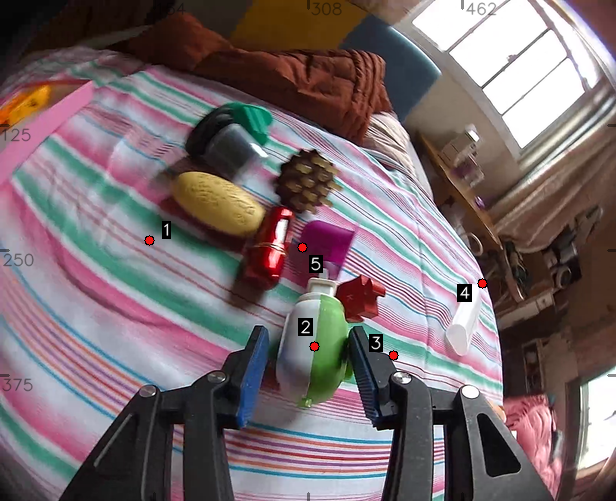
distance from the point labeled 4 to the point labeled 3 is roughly 45 centimeters
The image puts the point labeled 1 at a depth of 14 centimeters.
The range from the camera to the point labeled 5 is 21 centimeters.
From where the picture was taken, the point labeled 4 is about 47 centimeters away.
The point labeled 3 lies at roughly 21 centimeters from the camera.
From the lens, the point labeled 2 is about 11 centimeters away.
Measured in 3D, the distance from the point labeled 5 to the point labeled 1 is 13 centimeters.
